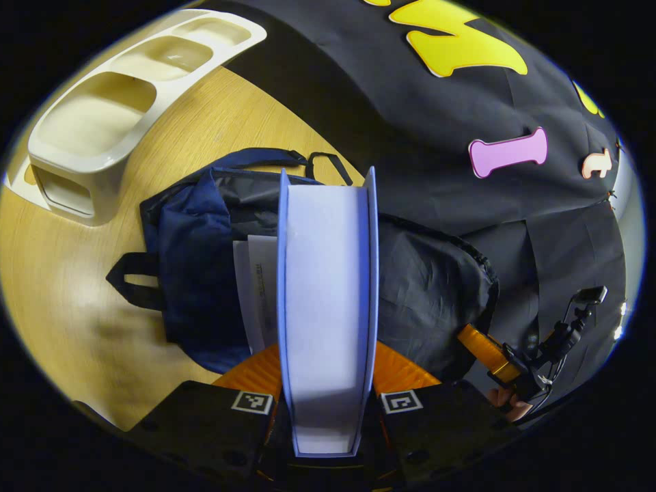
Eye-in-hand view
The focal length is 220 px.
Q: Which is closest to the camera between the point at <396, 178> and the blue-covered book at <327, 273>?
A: Pretty sure it's the blue-covered book at <327, 273>.
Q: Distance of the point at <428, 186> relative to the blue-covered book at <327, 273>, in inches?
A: Straight line: 21.6 in.
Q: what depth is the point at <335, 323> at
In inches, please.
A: Maybe 3.5 in.
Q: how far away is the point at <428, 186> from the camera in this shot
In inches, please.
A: About 20.6 in from the camera.
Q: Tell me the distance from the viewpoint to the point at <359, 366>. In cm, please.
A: 8.6 cm or so.
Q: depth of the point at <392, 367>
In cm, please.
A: The camera is 9.3 cm from the point at <392, 367>.
